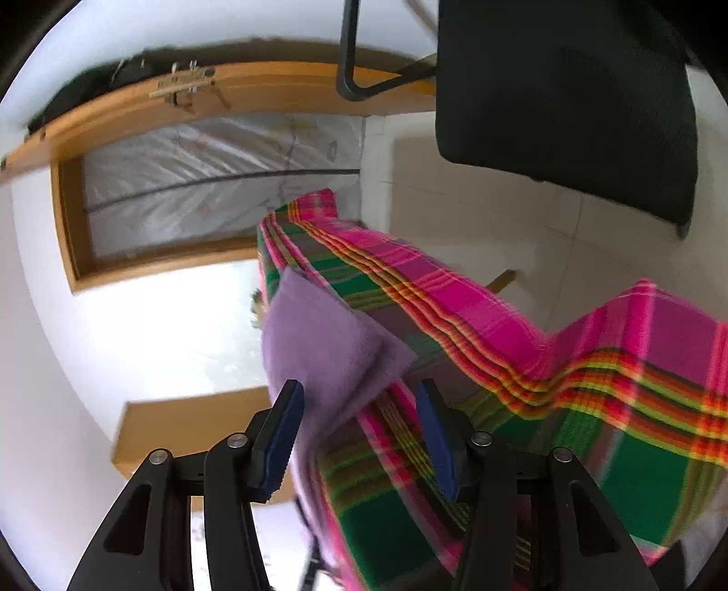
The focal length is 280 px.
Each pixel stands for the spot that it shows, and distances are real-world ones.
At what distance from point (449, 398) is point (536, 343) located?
75 mm

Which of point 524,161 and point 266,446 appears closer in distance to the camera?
point 266,446

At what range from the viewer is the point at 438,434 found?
0.265 feet

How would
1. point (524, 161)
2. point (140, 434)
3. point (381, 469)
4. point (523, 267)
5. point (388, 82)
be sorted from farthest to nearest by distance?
1. point (140, 434)
2. point (523, 267)
3. point (388, 82)
4. point (524, 161)
5. point (381, 469)

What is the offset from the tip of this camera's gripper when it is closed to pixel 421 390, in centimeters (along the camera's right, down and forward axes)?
(2.2, -0.6, -2.4)

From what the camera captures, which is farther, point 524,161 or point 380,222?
point 380,222

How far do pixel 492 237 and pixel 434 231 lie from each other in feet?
1.118

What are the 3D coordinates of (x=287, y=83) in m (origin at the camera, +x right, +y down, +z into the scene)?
(-0.218, -0.673, 0.598)

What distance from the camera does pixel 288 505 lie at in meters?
1.834

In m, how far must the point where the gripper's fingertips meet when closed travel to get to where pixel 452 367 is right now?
0.066

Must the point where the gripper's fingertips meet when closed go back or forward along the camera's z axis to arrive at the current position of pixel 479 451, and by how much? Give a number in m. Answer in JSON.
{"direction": "back", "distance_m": 0.061}

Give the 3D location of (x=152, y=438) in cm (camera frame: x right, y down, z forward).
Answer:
(-138.6, 83.2, 133.1)

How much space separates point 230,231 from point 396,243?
61.93 inches

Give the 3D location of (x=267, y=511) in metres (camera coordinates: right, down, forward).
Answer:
(-0.764, 1.602, 1.749)

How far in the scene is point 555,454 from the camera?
6.0 cm

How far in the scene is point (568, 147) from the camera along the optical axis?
0.215 metres

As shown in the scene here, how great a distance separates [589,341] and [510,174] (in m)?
0.828

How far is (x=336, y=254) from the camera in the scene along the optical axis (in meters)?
0.330

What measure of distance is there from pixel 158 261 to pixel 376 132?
1.483 m

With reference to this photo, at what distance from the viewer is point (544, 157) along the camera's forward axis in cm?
25.9

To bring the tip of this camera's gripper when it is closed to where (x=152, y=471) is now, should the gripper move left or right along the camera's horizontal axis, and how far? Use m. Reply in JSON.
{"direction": "left", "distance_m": 0.060}

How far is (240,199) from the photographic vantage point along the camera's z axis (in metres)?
1.518

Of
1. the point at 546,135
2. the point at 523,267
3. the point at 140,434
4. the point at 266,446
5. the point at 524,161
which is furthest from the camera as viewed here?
the point at 140,434

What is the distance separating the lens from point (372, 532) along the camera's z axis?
80 mm

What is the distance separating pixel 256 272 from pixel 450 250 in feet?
3.479

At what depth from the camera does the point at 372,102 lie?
0.918 m
